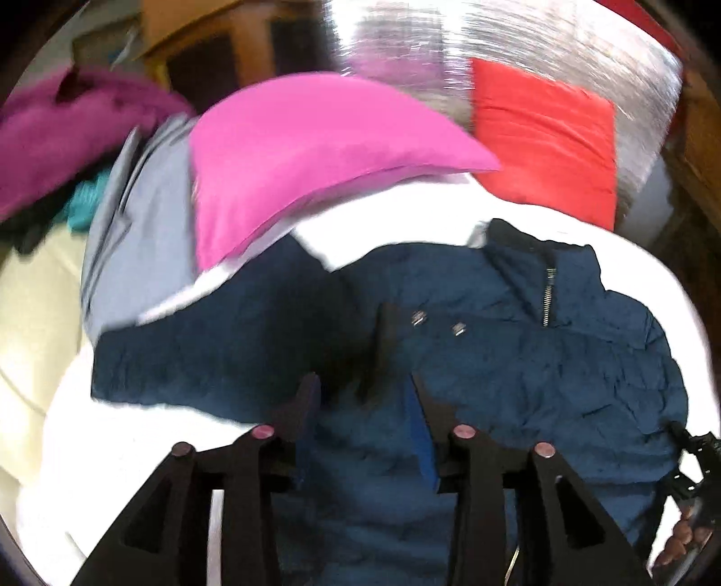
Measured from the camera, the navy jacket at pixel (496, 361) is 25 cm away.
Measured from the camera, the pink pillow at pixel (307, 149) is 26 cm away.
Measured from the camera, the red pillow at pixel (545, 140) is 42 cm away.
Measured from the camera, the spot at (322, 158) is 26 cm away.
